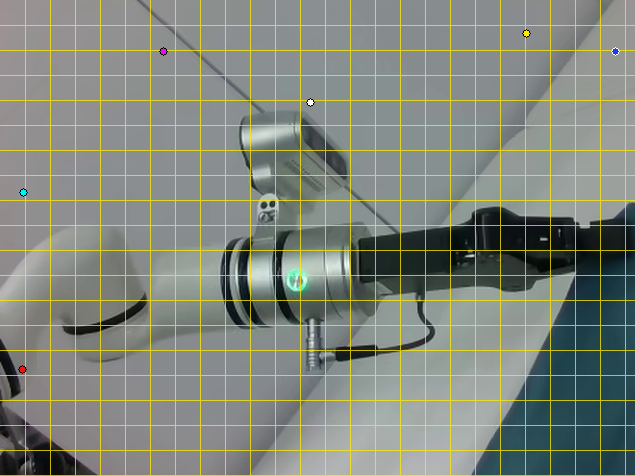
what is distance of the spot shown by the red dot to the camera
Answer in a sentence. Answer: The spot shown by the red dot is at a depth of 50.8 centimetres.
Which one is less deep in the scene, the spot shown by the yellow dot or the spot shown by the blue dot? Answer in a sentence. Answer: Comparing the spot shown by the yellow dot and the spot shown by the blue dot, the smaller distance from the camera belongs to the spot shown by the blue dot.
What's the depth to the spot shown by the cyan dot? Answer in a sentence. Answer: The spot shown by the cyan dot lies at roughly 85.1 centimetres from the camera.
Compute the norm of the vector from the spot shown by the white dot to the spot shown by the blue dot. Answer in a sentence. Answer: As the crow flies, the spot shown by the white dot to the spot shown by the blue dot is 33.0 centimetres.
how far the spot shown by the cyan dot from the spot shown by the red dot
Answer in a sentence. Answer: The spot shown by the red dot lies at a distance from the spot shown by the cyan dot of about 38.5 centimetres.
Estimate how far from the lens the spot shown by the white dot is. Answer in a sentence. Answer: The distance between the lens and the spot shown by the white dot is 93.1 centimetres.
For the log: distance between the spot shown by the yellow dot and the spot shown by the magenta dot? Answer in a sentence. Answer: The 3D distance between the spot shown by the yellow dot and the spot shown by the magenta dot comes to 43.8 centimetres.
